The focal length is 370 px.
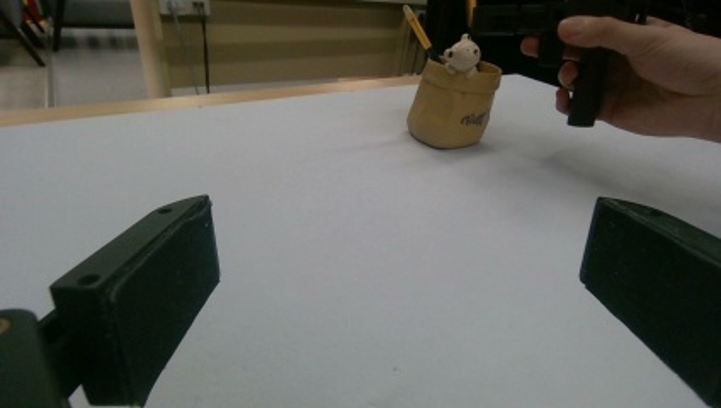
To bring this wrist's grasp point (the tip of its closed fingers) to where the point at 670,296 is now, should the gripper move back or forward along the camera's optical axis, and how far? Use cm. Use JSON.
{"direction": "back", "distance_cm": 4.0}

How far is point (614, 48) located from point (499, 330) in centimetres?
24.9

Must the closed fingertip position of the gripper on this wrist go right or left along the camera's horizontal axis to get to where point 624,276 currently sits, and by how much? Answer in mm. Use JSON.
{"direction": "right", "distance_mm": 52}

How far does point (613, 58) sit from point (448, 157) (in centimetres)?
16.4

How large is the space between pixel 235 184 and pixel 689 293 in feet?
0.858

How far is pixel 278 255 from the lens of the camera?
0.219 metres

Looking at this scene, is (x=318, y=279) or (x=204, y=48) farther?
(x=204, y=48)

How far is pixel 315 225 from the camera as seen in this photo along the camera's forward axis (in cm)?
24.7

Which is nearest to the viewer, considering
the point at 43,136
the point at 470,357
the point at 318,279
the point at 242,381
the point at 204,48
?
the point at 242,381

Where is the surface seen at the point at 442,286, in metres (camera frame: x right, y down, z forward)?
(0.048, 0.048, 0.213)

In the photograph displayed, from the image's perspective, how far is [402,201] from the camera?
0.936 ft

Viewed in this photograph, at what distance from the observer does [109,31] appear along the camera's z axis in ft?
11.497

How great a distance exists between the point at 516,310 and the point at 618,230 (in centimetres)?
13.1

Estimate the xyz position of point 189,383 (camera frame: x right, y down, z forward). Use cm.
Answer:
(-7.0, 7.3, 15.0)

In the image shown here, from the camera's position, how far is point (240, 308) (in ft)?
0.606

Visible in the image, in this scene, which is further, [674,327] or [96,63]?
[96,63]

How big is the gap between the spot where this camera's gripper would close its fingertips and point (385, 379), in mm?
85

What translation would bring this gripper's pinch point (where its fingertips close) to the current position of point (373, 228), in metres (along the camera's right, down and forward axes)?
(-0.001, 0.009, 0.138)

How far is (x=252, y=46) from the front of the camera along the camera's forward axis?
1.570 metres

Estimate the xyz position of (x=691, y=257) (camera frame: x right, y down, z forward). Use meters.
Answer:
(0.063, 0.010, 0.070)

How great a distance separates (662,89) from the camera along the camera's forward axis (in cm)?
29.4

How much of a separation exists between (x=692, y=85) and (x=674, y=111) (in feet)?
0.078

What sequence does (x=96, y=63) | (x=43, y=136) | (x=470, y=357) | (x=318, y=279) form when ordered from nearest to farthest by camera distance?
(x=470, y=357)
(x=318, y=279)
(x=43, y=136)
(x=96, y=63)

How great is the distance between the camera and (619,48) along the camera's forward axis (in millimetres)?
286

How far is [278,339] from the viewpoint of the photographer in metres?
0.173

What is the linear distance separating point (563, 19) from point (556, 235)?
0.586ft

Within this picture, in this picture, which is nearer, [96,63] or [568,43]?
[568,43]
